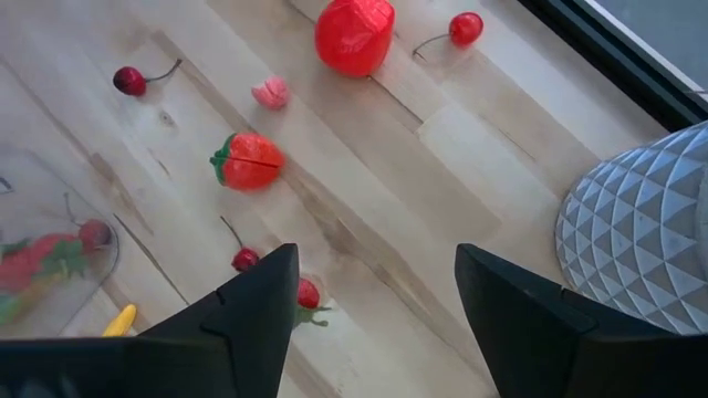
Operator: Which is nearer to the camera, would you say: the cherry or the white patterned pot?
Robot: The white patterned pot, by the look of it.
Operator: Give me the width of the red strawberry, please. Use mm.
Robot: About 45 millimeters across.
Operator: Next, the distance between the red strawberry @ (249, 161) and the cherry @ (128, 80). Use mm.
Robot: Looks like 133 millimeters.
